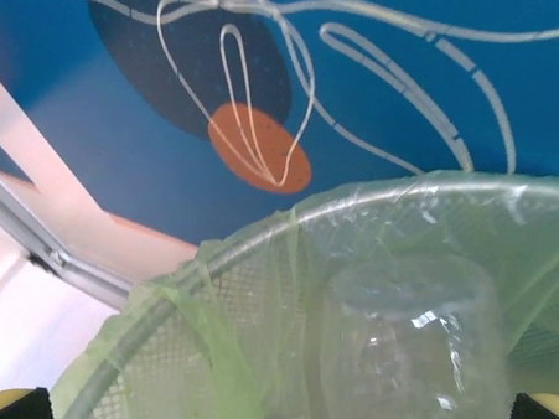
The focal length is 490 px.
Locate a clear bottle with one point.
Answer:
[407,367]

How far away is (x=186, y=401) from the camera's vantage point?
0.181 meters

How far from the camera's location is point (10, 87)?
1.145ft

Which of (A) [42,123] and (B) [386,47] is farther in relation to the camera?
(A) [42,123]

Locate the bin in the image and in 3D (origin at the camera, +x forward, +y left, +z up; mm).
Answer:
(252, 277), at (186, 10, -26)

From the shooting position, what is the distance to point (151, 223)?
41.1cm

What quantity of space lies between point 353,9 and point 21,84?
26.6 centimetres

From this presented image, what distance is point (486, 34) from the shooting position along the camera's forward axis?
5.69 inches

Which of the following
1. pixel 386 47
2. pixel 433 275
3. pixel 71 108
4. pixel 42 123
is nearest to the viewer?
pixel 386 47

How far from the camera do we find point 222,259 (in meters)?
0.182

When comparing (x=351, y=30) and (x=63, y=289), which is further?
(x=63, y=289)

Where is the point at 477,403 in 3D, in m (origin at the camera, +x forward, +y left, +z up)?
(0.186, -0.078, -0.076)

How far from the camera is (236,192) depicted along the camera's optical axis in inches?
11.53

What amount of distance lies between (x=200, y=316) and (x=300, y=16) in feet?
0.370

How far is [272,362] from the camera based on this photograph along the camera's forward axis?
0.677 ft

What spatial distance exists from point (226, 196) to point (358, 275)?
133 mm

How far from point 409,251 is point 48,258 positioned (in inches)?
23.14

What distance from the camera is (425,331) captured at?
0.183 m

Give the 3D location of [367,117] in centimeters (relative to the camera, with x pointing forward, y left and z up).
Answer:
(19.3, -3.4, 3.6)
